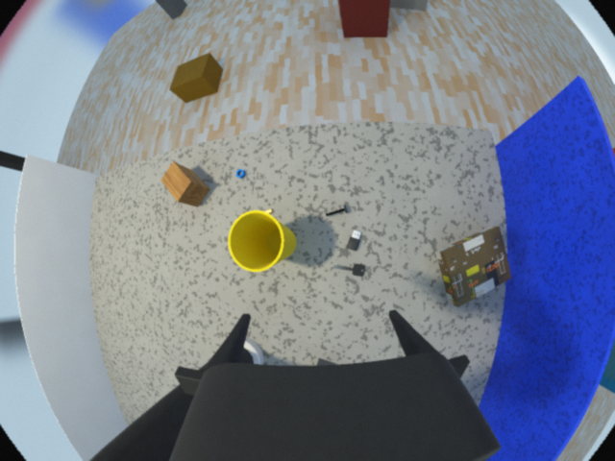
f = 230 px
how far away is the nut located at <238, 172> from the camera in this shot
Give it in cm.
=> 41.9 centimetres
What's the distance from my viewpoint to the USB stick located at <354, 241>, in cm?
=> 36.4 centimetres
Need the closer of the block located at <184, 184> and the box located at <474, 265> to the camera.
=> the box
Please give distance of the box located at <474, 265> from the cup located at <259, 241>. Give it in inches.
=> 14.1 inches
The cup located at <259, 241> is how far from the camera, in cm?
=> 37.3 centimetres
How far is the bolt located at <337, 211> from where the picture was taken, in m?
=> 0.373 metres
